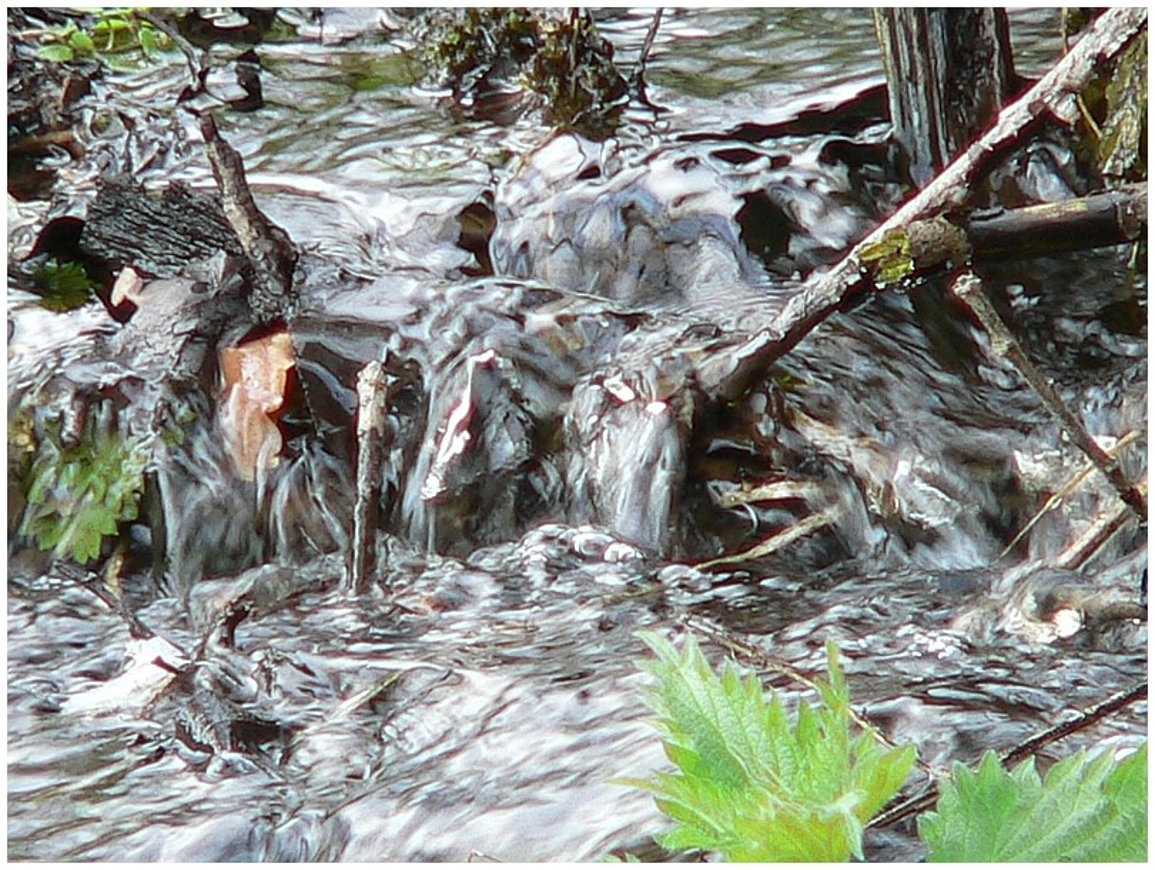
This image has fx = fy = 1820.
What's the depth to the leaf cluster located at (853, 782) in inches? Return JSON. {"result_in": 18.3}
